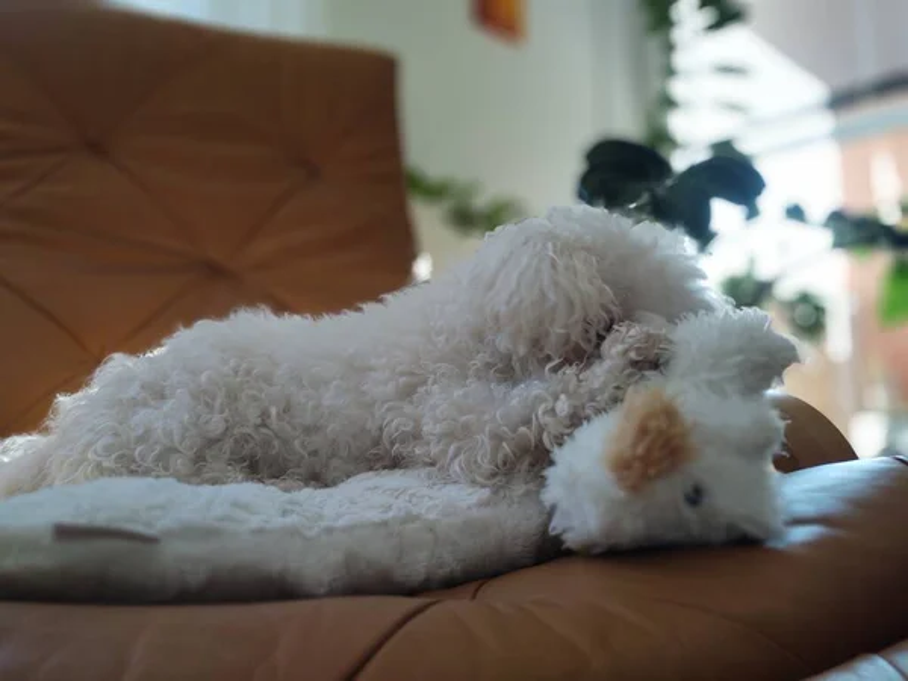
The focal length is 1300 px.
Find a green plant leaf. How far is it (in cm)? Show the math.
Position in the image: (628, 161)
Opposite edges: (587, 152), (671, 170)
Span in pixels = √((671 - 587)² + (170 - 152)²) = 86 px
Real span ≈ 9.8 cm
Depth = focal length · real span / span in pixels = 1300 · 9.8 / 86 = 148.1 cm
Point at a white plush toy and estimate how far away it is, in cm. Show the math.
Position in the image: (681, 447)
Opposite edges: (575, 550), (787, 341)
Span in pixels = √((787 - 575)² + (550 - 341)²) = 298 px
Real span ≈ 20.2 cm
Depth = focal length · real span / span in pixels = 1300 · 20.2 / 298 = 88.1 cm
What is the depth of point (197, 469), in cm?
105.2
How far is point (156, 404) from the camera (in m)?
1.08
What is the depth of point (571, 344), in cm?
100.1
